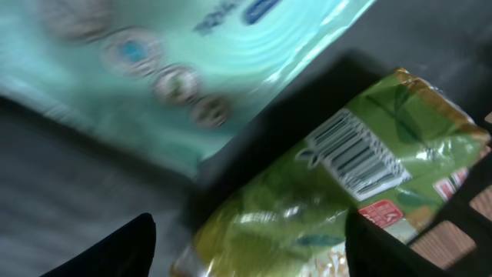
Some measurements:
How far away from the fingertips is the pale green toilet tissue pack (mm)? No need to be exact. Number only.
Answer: 71
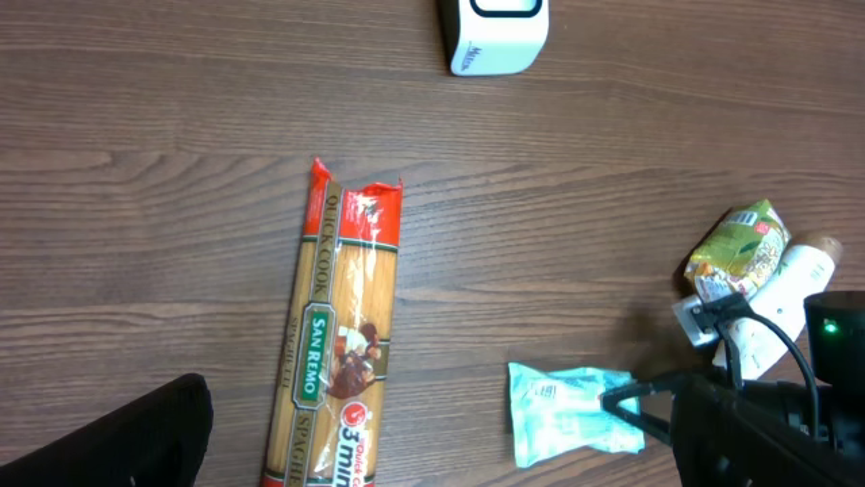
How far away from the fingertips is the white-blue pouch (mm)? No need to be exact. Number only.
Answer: 349
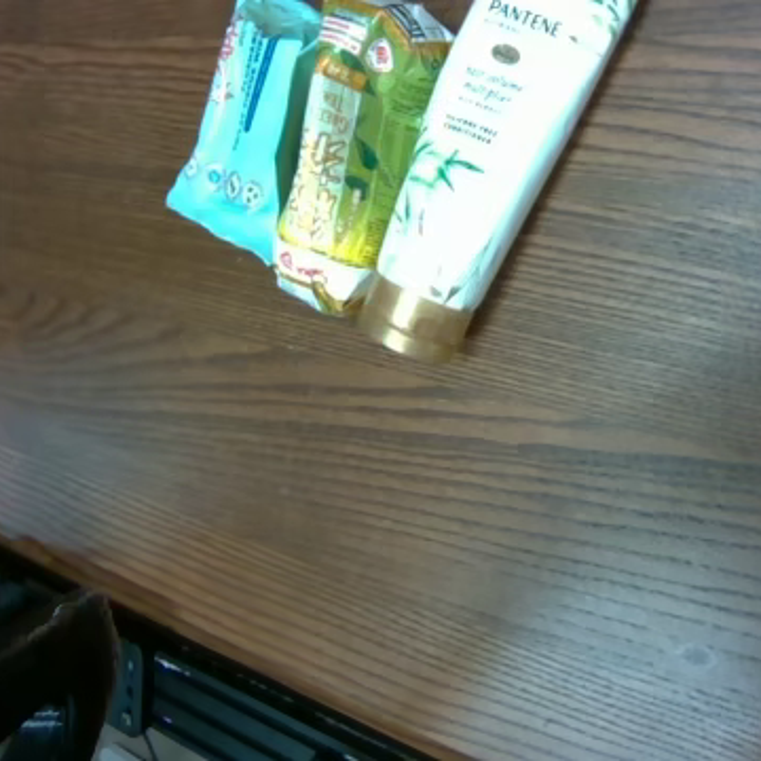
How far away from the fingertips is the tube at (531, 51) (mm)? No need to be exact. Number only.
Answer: 246
